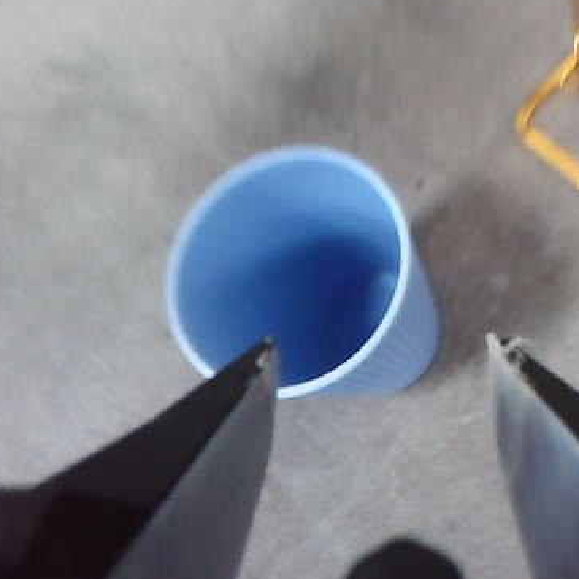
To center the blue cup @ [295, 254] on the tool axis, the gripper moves 41 millimeters left and 48 millimeters down.
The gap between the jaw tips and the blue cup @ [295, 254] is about 167 millimeters.
